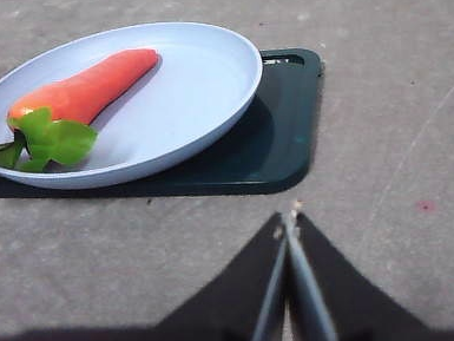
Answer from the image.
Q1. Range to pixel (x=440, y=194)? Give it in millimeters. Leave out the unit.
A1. 284

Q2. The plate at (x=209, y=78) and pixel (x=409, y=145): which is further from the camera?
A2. plate at (x=209, y=78)

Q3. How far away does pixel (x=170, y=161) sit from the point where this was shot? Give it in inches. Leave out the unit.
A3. 12.4

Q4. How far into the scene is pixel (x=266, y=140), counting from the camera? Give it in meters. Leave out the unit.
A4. 0.344

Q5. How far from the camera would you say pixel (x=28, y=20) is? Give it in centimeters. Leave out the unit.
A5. 59.9

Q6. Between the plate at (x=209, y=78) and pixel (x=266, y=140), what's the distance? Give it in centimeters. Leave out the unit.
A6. 8.7

